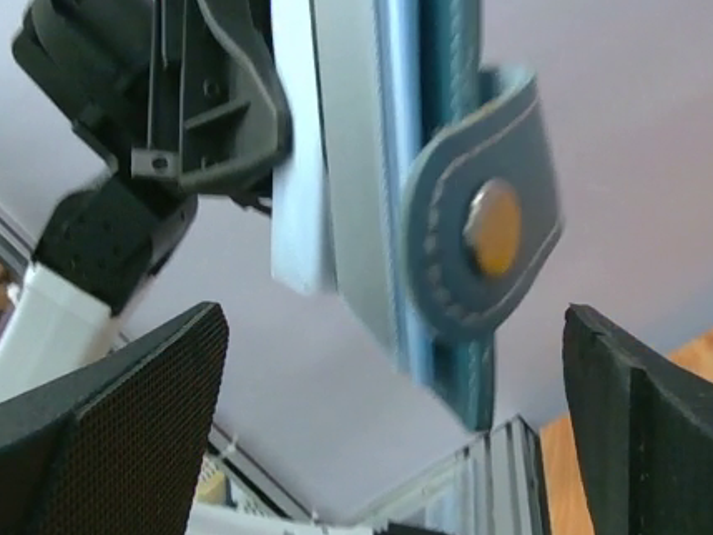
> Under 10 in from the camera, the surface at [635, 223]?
nope
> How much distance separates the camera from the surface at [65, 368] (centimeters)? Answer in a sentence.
Seen from the camera, the surface at [65, 368] lies at a depth of 43.2 cm.
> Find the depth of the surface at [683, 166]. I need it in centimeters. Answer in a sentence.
In this image, the depth of the surface at [683, 166] is roughly 65.8 cm.
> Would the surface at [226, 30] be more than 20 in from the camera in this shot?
nope
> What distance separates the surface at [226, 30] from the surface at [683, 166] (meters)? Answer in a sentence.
Measured in 3D, the distance from the surface at [226, 30] to the surface at [683, 166] is 0.543 m.
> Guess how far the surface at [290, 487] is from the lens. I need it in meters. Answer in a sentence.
The surface at [290, 487] sits 0.899 m from the camera.
